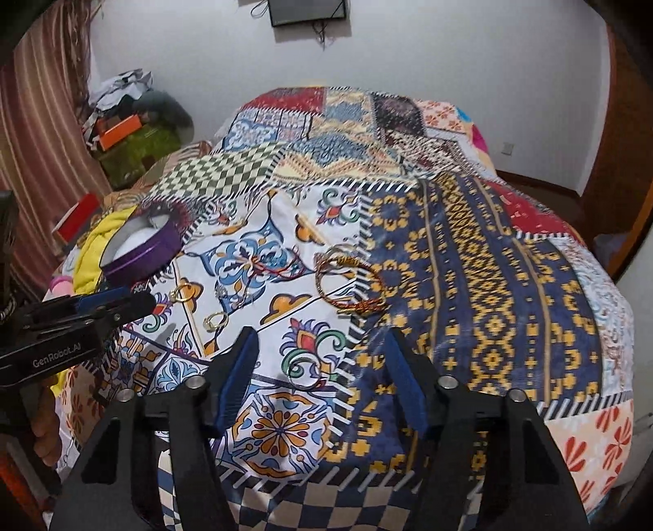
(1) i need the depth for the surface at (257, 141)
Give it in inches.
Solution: 21.6 in
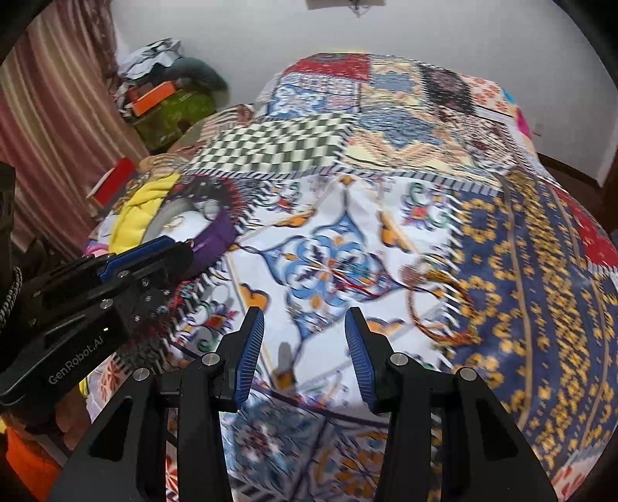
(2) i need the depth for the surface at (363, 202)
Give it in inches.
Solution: 7.9 in
